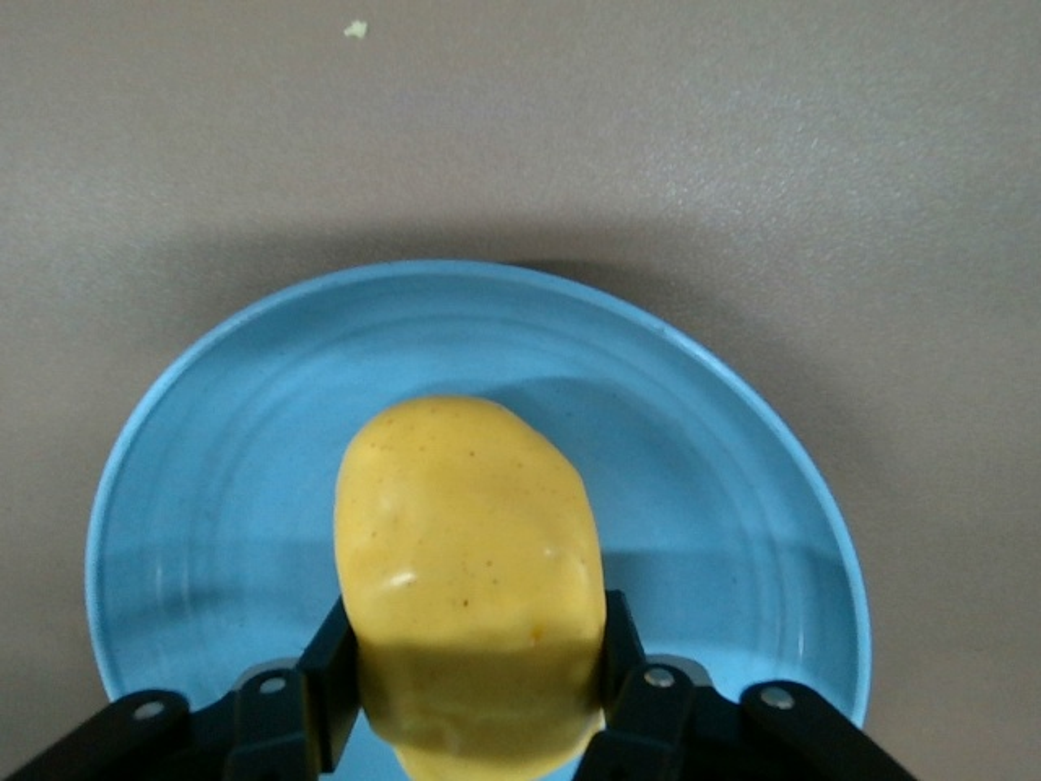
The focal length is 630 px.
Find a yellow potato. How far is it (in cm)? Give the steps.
Location: (467, 549)
Edges: (342, 589), (602, 589)
Apparent span = 602 − 342 = 260 px
Physical span ≈ 5.5 cm
Distance from the camera = focal length × physical span ÷ apparent span = 630 × 5.5 ÷ 260 = 13.3 cm
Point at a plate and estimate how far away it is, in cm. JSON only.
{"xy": [724, 537], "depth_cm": 15.7}
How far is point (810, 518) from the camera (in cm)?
14.5
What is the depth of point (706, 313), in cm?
15.4
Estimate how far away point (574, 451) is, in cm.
16.1
